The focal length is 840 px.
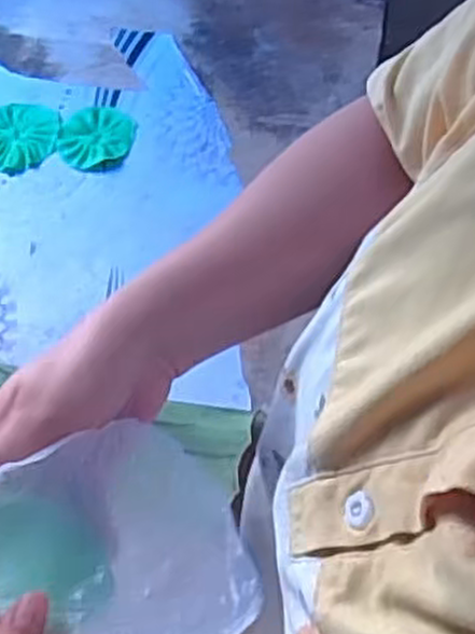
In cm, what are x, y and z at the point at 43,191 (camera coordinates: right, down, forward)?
(-16.9, -11.0, 72.4)

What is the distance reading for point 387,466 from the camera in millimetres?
294

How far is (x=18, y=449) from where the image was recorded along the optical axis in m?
0.368

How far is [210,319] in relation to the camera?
0.416 metres

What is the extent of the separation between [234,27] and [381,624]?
640 millimetres

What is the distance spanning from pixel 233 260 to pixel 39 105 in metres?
0.434

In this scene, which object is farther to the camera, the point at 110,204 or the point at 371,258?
the point at 110,204

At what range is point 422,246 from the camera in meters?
0.299

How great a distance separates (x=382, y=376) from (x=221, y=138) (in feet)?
1.567

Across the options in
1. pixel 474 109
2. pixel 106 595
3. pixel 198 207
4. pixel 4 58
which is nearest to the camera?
pixel 474 109

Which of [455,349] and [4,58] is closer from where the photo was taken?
[455,349]

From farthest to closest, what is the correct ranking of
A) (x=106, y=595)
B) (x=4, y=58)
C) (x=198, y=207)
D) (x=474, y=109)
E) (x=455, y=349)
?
(x=4, y=58) > (x=198, y=207) > (x=106, y=595) > (x=474, y=109) > (x=455, y=349)

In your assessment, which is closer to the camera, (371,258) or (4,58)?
(371,258)

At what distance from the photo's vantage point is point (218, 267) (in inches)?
16.03

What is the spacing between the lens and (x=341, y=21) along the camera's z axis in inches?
30.69

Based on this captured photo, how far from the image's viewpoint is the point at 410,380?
282 millimetres

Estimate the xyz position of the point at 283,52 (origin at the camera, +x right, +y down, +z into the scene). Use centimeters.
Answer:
(4.4, -25.0, 77.0)

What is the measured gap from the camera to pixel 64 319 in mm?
668

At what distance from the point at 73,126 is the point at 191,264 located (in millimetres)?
400

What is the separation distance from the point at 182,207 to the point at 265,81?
152 millimetres

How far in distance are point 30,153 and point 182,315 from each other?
398mm

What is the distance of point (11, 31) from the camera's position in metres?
0.818

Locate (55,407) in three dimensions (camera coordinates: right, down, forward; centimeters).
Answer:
(-8.0, 3.8, 37.7)
